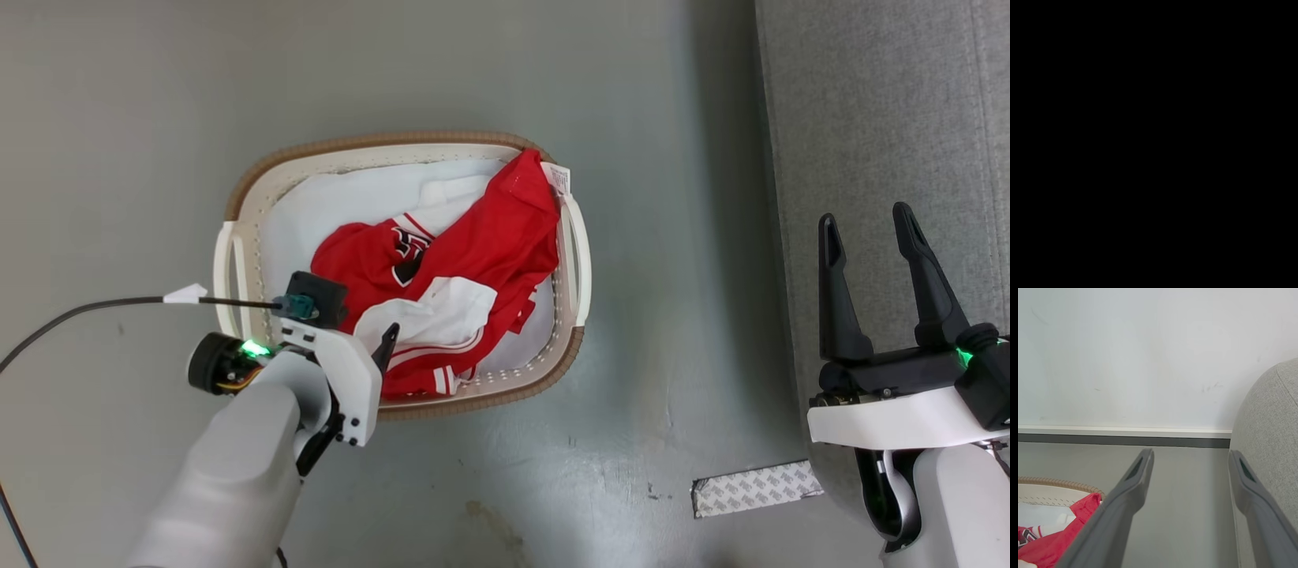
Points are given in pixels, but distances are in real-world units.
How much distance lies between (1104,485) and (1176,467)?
0.197m

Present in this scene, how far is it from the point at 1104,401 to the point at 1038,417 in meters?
0.232

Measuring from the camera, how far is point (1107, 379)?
0.507 meters

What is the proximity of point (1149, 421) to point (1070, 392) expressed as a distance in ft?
0.720

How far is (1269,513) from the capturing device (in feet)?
0.194

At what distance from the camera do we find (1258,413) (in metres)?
0.237

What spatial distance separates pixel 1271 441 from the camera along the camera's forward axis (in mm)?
189

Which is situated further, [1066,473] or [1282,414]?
[1066,473]

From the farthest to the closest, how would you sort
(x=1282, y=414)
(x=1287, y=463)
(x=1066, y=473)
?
(x=1066, y=473)
(x=1282, y=414)
(x=1287, y=463)

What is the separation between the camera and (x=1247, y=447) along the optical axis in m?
0.241

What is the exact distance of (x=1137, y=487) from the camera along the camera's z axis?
0.083m

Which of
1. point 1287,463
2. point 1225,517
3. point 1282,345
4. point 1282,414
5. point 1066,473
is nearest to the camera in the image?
point 1287,463

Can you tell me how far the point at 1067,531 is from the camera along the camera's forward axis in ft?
1.020

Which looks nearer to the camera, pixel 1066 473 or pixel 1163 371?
pixel 1163 371

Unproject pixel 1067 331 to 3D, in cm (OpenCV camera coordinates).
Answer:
(-19.0, -20.4, 44.9)

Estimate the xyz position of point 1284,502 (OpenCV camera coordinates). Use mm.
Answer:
(108, 64, 142)

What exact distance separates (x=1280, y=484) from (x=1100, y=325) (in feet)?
1.455

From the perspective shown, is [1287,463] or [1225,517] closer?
[1287,463]

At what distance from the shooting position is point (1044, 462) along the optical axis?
2.004ft

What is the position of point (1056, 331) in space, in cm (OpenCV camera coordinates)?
(-21.3, -20.7, 45.4)

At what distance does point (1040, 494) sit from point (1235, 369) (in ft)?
1.579

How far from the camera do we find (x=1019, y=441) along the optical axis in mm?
694

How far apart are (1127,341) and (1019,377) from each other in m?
0.315
